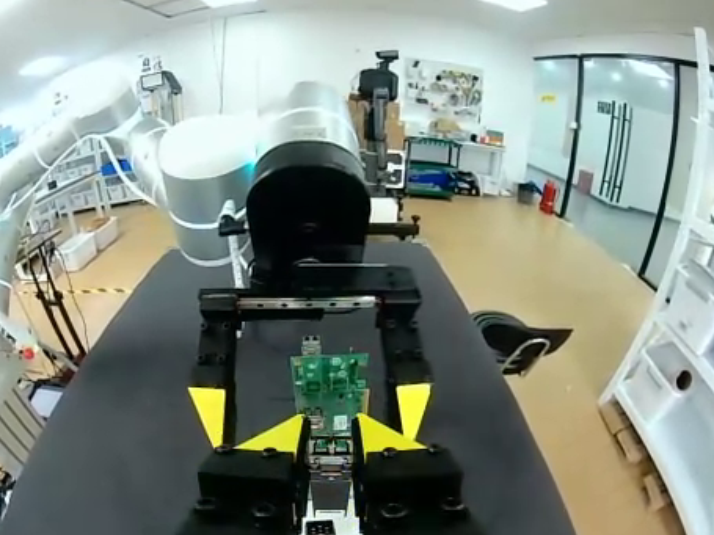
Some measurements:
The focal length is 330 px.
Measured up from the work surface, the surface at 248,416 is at 0.0 centimetres.
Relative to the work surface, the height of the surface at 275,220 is 27.9 centimetres.
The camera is 33.2 centimetres above the work surface.
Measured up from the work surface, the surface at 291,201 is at 28.9 centimetres.
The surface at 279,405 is 0.0 centimetres above the work surface.
